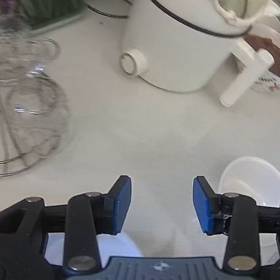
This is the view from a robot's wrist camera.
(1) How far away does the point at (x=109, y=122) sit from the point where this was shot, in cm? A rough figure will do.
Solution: 36 cm
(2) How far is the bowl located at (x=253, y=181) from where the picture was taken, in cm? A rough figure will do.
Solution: 36 cm
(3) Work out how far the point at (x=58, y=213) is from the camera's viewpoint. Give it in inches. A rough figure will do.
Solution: 4 in
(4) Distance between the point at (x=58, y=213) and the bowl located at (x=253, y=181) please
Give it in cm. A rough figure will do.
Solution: 32 cm
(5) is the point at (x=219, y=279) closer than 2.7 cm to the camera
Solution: no
